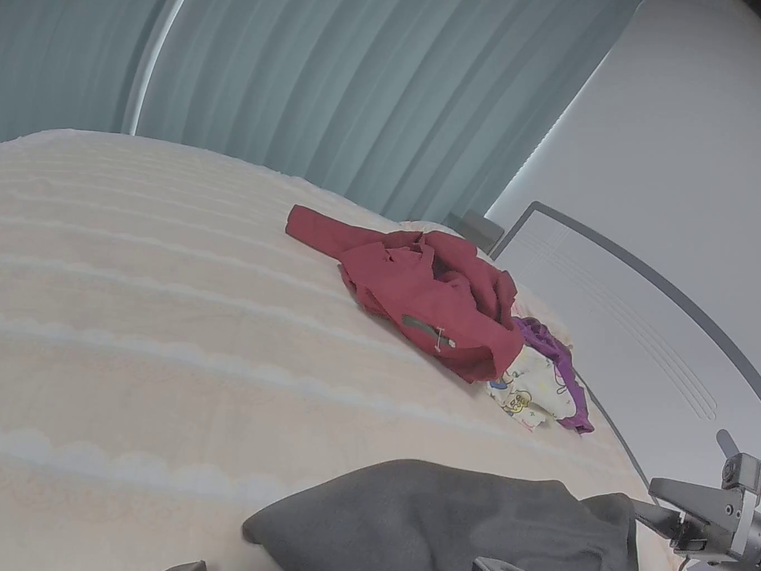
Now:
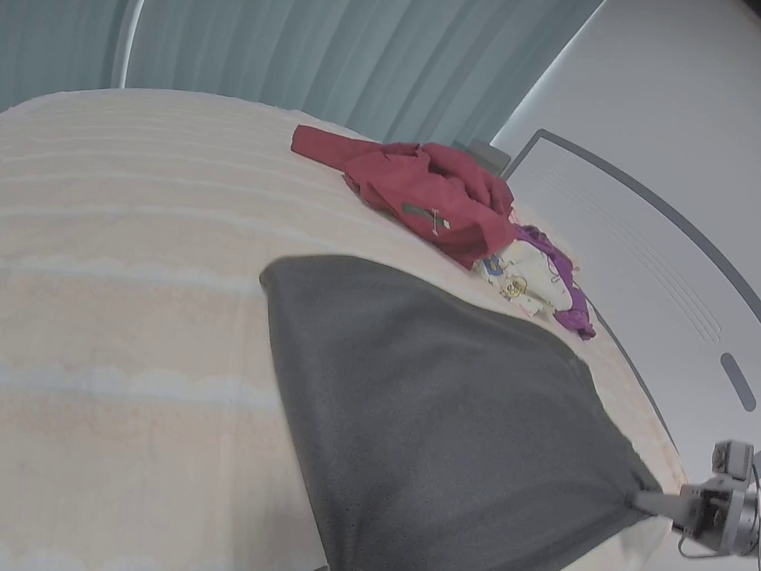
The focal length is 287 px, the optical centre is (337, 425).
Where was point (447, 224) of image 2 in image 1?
[452, 343]
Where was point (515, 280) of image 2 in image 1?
[519, 394]
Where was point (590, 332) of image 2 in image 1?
[588, 428]
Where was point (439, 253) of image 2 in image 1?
[440, 370]
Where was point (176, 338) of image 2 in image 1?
out of view
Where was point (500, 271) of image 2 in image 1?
[505, 385]
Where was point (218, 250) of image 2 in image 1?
[172, 416]
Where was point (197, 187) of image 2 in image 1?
[165, 295]
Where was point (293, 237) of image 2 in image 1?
[272, 380]
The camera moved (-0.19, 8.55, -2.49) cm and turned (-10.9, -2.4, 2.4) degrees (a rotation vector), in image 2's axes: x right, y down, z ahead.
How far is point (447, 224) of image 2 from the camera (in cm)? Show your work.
In image 1: (452, 343)
Lens distortion: too large to triangulate
Estimated depth ≈ 25.7 cm
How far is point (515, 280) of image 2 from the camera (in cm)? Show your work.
In image 1: (519, 394)
Lens distortion: too large to triangulate
Estimated depth ≈ 31.4 cm
